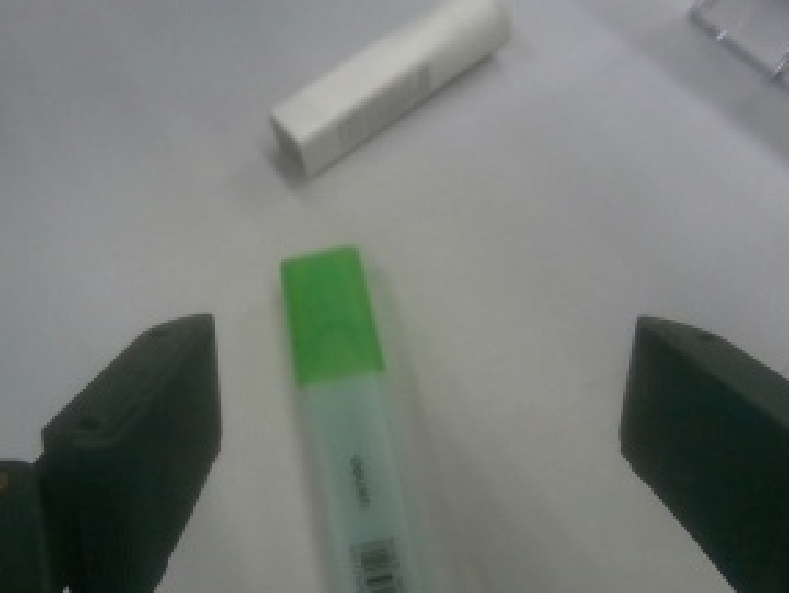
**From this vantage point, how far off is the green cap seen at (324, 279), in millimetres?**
About 171 mm from the camera.

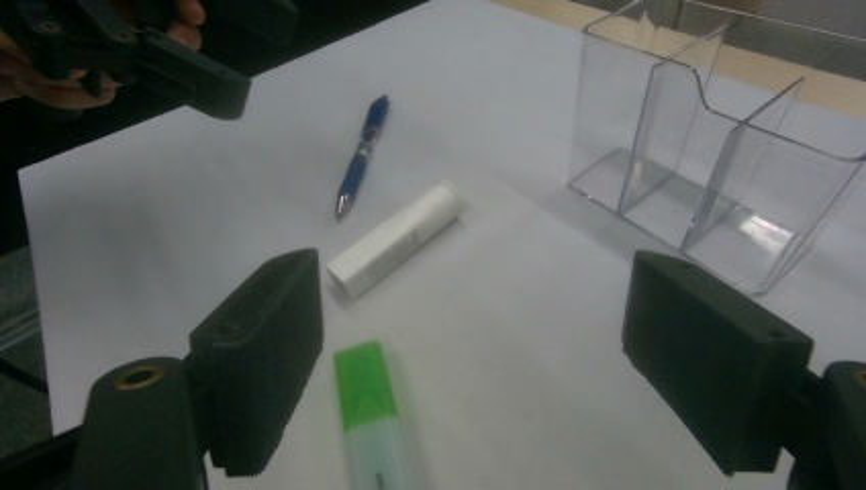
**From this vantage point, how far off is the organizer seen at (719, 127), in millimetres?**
About 188 mm from the camera.

